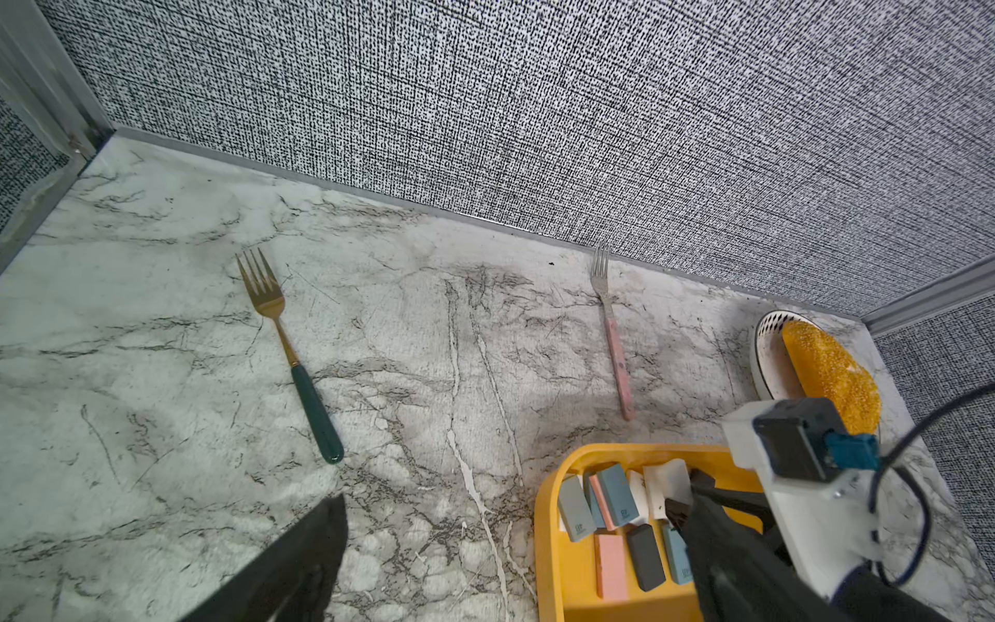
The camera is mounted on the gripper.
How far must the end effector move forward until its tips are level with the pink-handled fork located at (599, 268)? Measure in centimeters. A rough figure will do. 37 cm in the pointing direction.
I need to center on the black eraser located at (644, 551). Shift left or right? Hmm, right.
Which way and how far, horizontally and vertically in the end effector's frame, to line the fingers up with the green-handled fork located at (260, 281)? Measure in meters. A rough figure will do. Shift 0.22 m left and 0.03 m down.
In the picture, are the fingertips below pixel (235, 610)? No.
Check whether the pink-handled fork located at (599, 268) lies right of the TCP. yes
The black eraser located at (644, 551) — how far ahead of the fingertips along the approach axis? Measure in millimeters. About 123 mm along the axis.
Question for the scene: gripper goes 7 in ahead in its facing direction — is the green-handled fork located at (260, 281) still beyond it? yes
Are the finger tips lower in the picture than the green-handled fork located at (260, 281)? Yes.
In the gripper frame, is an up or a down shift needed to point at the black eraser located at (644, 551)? For pointing at the black eraser located at (644, 551), the required vertical shift in the gripper's frame is down.
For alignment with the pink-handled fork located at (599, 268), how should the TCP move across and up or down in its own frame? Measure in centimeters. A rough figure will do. It's 12 cm right and 7 cm down in the gripper's frame.
